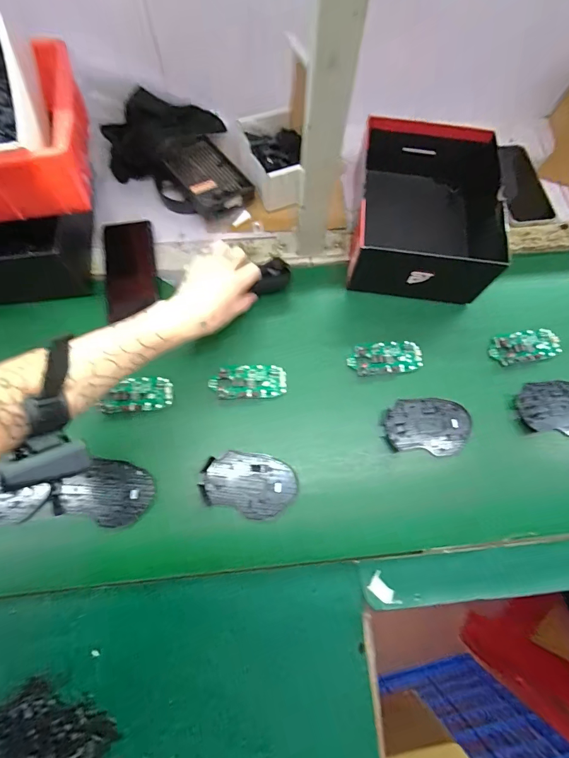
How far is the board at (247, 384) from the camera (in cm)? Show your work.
Edges: (207, 382), (287, 382)
True span: about 10.7 cm
Span in the image = 287 - 207 = 80 px
Focal length: about 360 px
Depth = focal length * true span / span in the image = 360 * 10.7 / 80 = 48.1 cm
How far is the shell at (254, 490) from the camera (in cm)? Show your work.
Edges: (197, 485), (298, 485)
True span: about 12.5 cm
Span in the image = 298 - 197 = 101 px
Depth = focal length * true span / span in the image = 360 * 12.5 / 101 = 44.6 cm
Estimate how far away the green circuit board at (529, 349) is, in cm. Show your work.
Edges: (488, 354), (560, 340)
True span: about 10.5 cm
Span in the image = sqrt((560 - 488)^2 + (354 - 340)^2) = 73 px
Depth = focal length * true span / span in the image = 360 * 10.5 / 73 = 51.8 cm
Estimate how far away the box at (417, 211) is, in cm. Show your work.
Edges: (429, 122), (429, 301)
True span: about 26.2 cm
Span in the image = 301 - 122 = 179 px
Depth = focal length * true span / span in the image = 360 * 26.2 / 179 = 52.7 cm
